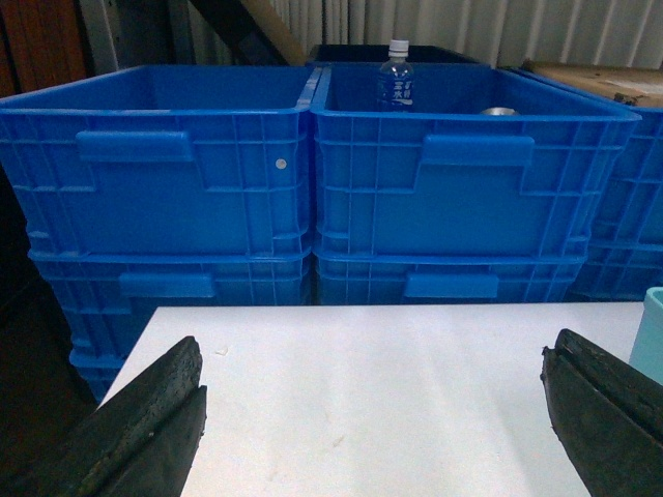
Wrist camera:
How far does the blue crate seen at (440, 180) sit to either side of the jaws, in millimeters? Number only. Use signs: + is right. +94
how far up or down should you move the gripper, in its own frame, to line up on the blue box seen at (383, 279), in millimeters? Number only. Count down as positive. +195
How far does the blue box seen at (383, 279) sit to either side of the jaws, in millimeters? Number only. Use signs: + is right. +43
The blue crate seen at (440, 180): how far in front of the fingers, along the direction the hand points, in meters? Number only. 0.327
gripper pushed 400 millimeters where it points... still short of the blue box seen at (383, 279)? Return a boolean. false
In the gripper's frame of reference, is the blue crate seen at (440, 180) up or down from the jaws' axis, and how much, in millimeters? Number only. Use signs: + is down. +76
